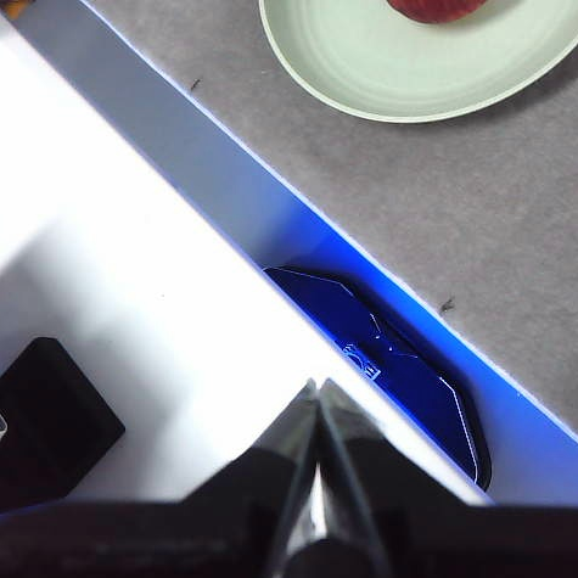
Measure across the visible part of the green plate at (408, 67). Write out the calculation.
True span ≈ 15.4 cm
Edge pixels: (279, 62), (560, 62)
Span in pixels = 560 - 279 = 281 px
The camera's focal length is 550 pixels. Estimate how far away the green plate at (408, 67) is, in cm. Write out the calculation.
Depth = focal length * true span / span in pixels = 550 * 15.4 / 281 = 30.1 cm
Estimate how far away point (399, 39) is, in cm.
32.4
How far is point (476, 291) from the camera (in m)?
0.29
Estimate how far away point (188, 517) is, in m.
0.06
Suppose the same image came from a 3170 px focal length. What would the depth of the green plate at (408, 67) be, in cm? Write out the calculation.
Depth = focal length * true span / span in pixels = 3170 * 15.4 / 281 = 173.7 cm
